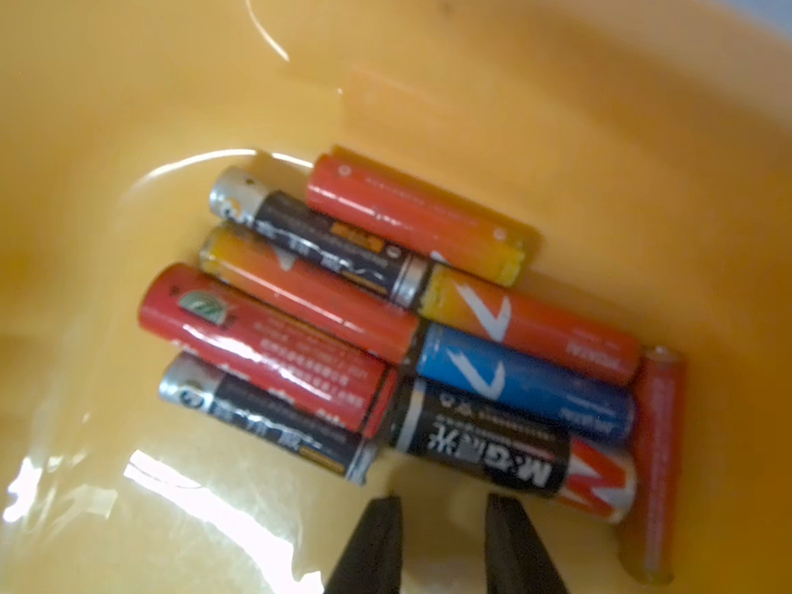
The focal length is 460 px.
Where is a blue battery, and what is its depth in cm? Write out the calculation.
Location: (469, 363)
Opposite edges: (423, 346), (631, 422)
Size in pixels = √((631 − 423)² + (422 − 346)²) = 221 px
True size ≈ 4.3 cm
Distance from the camera = focal length × true size / size in pixels = 460 × 4.3 / 221 = 9.0 cm
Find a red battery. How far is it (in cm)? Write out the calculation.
Location: (332, 380)
Opposite edges: (148, 289), (387, 407)
Size in pixels = √((387 − 148)² + (407 − 289)²) = 267 px
True size ≈ 4.9 cm
Distance from the camera = focal length × true size / size in pixels = 460 × 4.9 / 267 = 8.4 cm
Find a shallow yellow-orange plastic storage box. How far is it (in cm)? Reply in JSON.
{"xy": [67, 35], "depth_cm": 7.2}
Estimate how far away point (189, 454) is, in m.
0.098
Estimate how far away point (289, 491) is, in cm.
9.9
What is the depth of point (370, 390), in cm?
8.6
